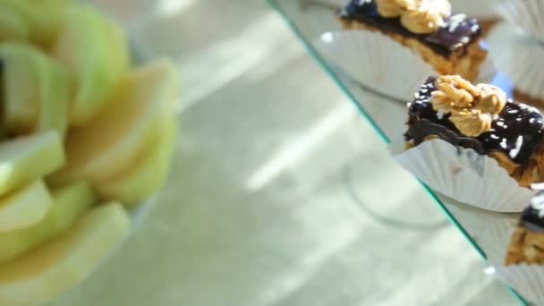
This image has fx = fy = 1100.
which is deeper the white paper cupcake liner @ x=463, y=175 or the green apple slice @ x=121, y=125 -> the green apple slice
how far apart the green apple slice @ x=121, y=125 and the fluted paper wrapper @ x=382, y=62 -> ~13.2 centimeters
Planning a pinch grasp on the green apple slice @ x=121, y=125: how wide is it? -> ~2.8 centimeters
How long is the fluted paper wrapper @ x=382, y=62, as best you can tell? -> ~7.8 centimeters
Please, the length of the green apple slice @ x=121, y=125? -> ~7.9 centimeters
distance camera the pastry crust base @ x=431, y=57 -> ~47.1 centimeters
